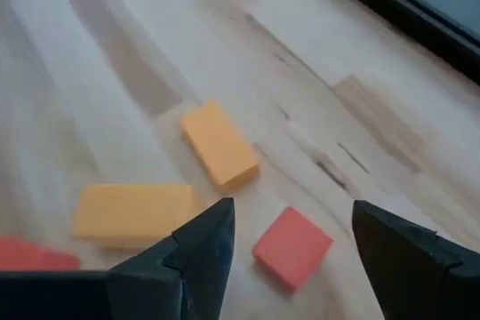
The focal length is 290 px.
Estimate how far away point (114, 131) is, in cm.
20.9
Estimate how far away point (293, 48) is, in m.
0.25
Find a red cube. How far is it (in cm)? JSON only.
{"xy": [293, 244], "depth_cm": 15.7}
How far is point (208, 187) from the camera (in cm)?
18.8
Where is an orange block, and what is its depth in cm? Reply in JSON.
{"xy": [222, 148], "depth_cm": 18.5}
